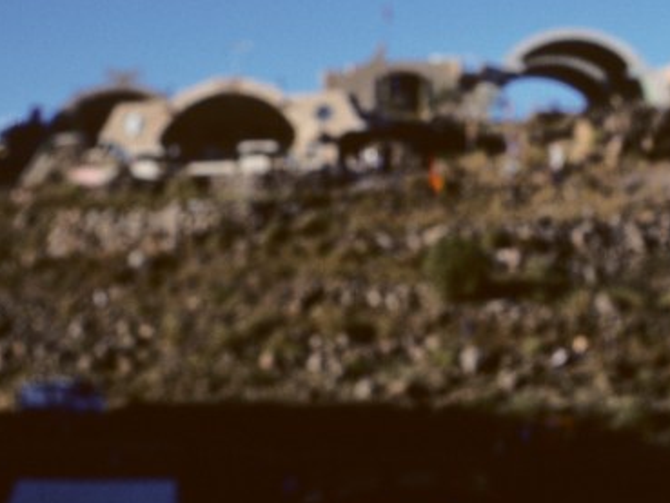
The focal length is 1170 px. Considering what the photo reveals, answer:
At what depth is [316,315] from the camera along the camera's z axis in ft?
84.8

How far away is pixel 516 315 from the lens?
82.4 feet

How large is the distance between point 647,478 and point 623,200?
1490cm

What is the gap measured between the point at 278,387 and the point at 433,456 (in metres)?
5.08

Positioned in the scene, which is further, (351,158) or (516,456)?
(351,158)

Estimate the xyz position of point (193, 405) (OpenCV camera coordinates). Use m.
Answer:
(-2.61, 2.87, 22.22)

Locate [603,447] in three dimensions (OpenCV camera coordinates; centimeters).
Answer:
(447, 327, 1914)

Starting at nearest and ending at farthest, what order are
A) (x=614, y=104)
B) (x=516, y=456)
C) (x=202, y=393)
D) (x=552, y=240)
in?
1. (x=516, y=456)
2. (x=202, y=393)
3. (x=552, y=240)
4. (x=614, y=104)

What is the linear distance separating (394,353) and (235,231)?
27.1 feet

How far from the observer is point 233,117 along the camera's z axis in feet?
146

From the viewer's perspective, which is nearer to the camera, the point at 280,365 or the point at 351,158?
the point at 280,365

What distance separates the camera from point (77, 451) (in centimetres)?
1919

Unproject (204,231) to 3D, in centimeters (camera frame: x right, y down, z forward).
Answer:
(-337, -52, 3110)

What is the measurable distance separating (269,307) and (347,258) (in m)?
3.02

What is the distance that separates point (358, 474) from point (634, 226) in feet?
45.7

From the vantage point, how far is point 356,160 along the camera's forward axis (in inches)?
1583

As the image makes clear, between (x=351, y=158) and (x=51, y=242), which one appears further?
(x=351, y=158)

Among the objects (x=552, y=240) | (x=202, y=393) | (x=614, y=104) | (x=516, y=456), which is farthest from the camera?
(x=614, y=104)

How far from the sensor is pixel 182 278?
29027 millimetres

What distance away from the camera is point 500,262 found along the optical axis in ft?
90.8

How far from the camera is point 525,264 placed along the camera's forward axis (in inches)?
1083

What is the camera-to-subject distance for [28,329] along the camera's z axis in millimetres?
27086

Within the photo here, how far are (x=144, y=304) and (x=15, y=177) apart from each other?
20.1 m
